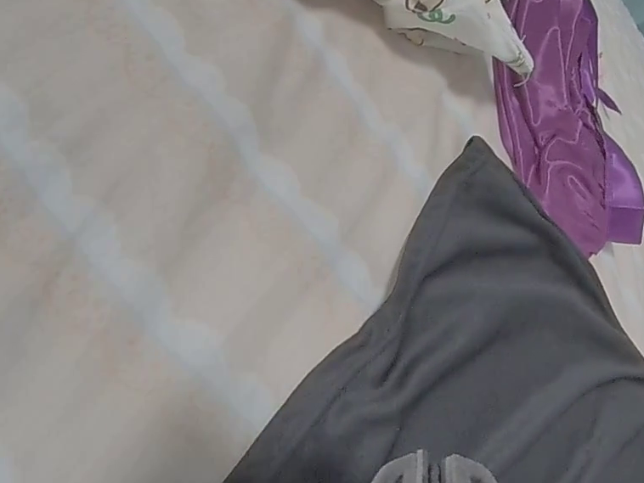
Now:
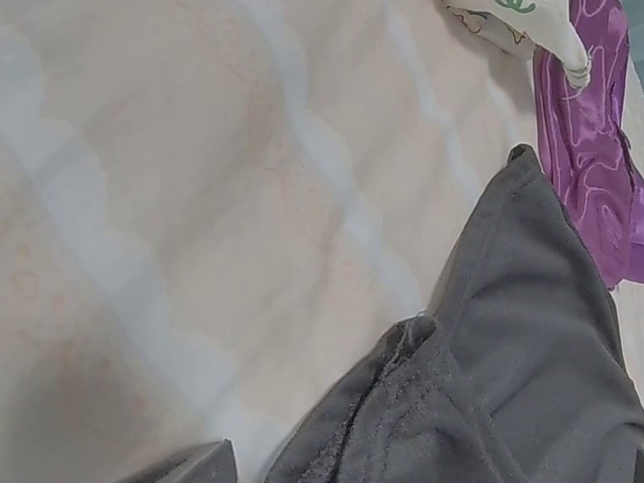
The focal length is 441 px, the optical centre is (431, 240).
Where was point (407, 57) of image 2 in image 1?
[347, 86]
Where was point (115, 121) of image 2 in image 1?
[121, 189]
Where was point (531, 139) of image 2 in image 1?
[488, 128]
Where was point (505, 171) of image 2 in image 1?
[455, 164]
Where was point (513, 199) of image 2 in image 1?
[464, 187]
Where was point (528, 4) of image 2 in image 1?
[449, 16]
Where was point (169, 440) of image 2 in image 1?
[177, 390]
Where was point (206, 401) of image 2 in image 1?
[202, 364]
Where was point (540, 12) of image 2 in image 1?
[462, 20]
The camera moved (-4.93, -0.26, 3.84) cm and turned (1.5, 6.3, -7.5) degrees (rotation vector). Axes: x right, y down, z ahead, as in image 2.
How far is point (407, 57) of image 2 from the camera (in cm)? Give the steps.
Same point in image 1: (347, 86)
Lens distortion: too large to triangulate
Estimated depth ≈ 19.0 cm
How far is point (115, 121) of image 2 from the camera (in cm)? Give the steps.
Same point in image 1: (121, 189)
Lens distortion: too large to triangulate
Estimated depth ≈ 8.8 cm
